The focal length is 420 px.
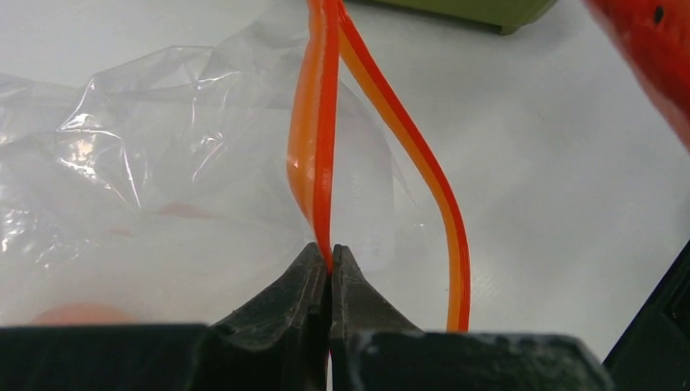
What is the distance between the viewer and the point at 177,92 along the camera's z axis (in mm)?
345

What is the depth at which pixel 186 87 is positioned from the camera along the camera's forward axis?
0.349 m

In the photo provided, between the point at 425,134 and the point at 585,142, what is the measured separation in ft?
0.665

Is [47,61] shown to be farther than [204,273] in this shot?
Yes

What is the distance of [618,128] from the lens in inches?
19.50

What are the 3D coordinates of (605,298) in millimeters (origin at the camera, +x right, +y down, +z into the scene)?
(253, 100, 401)

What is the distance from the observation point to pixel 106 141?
31.5cm

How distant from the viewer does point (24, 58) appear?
0.324 meters

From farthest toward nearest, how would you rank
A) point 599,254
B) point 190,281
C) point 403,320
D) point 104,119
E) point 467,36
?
point 467,36 → point 599,254 → point 104,119 → point 190,281 → point 403,320

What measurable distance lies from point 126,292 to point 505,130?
1.247 feet

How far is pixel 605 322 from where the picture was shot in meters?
0.391

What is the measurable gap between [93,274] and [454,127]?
33.8cm

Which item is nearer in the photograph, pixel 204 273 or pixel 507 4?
pixel 204 273

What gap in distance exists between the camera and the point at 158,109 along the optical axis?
33.5cm

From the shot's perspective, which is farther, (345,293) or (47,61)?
(47,61)

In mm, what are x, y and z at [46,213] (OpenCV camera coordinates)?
(-205, 13, 286)

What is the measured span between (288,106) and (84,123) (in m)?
0.158

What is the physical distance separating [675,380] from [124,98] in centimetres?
55.0

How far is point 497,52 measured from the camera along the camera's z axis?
48.2 cm

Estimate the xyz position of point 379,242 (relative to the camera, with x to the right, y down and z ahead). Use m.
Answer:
(0.029, 0.040, 0.353)

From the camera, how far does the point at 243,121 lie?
0.351m

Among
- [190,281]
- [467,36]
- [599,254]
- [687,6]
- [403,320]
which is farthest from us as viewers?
[467,36]

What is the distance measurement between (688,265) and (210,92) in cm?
52.0
